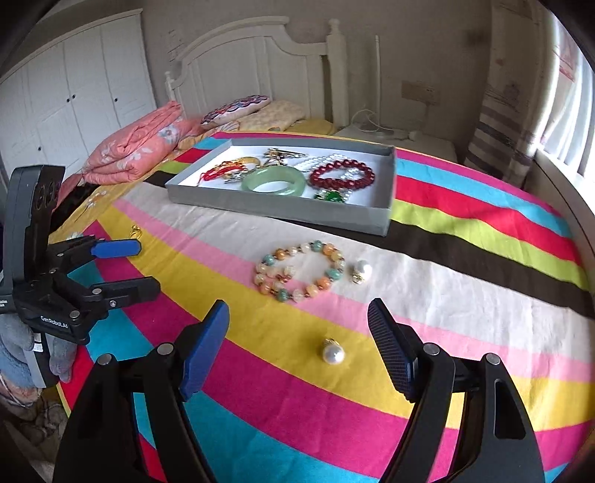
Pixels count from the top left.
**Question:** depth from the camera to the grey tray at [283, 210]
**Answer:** 23.0 centimeters

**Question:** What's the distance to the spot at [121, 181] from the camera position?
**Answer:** 90.3 centimeters

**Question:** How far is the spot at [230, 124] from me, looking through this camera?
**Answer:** 91.1 centimeters

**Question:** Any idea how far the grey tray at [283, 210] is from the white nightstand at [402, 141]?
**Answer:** 79.0 centimeters

